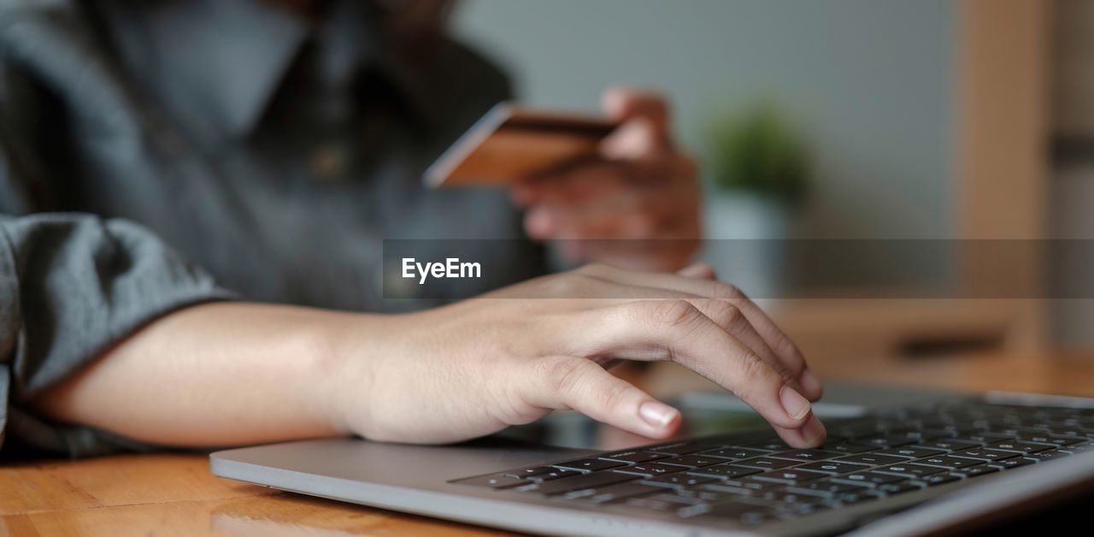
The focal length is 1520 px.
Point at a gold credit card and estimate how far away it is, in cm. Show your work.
Pixel: (516, 147)
Endpoints: (426, 171), (615, 125)
Size in the image = √((615 − 426)² + (171 − 125)²) = 195 px
Physical size ≈ 7.5 cm
Depth = focal length × physical size / size in the image = 1520 × 7.5 / 195 = 58.5 cm
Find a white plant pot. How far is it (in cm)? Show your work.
Pixel: (747, 242)
Endpoints: (726, 192), (772, 298)
Size in the image = √((772 − 726)² + (298 − 192)²) = 116 px
Physical size ≈ 9.4 cm
Depth = focal length × physical size / size in the image = 1520 × 9.4 / 116 = 123.2 cm
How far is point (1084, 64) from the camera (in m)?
1.60
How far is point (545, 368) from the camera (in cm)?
39.4
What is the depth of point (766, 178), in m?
1.25
